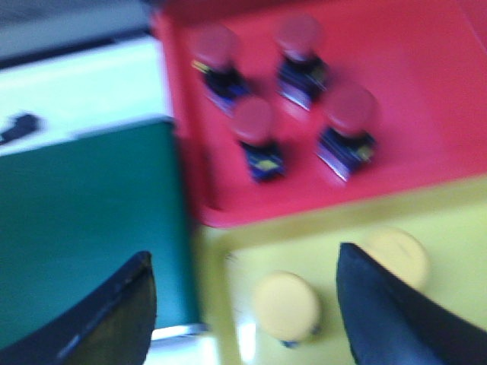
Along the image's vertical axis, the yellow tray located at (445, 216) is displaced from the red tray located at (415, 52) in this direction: down.
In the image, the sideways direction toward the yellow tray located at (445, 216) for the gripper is right.
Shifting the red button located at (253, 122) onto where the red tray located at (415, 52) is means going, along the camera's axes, 16.3cm to the right, 8.2cm up and 10.2cm forward.
